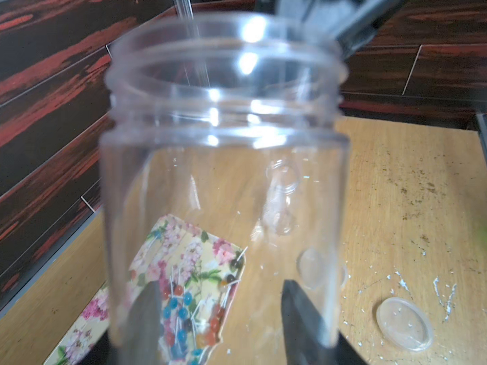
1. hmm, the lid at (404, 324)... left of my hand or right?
right
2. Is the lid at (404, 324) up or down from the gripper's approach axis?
down
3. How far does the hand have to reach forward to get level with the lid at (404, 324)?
11.1 centimetres
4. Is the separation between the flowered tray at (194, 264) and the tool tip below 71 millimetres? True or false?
true
